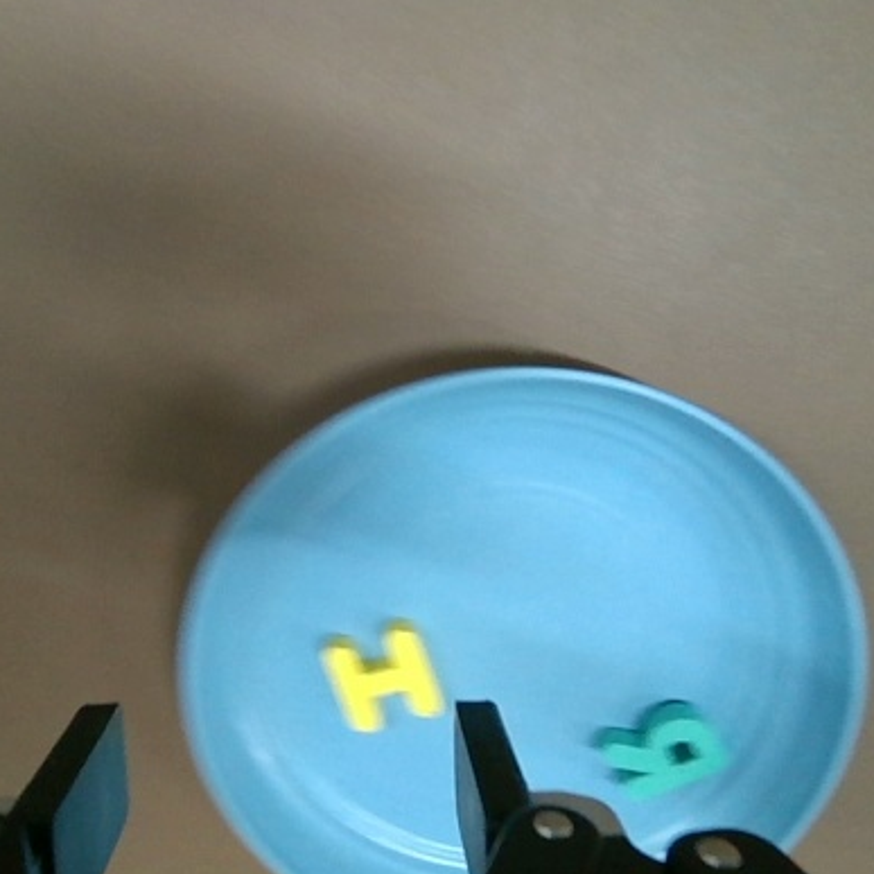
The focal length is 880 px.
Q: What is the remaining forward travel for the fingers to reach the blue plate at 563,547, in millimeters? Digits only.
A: 102
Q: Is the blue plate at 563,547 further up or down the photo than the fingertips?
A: up
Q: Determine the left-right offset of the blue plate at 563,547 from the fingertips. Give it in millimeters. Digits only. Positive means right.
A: +77
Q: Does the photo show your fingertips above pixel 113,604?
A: no
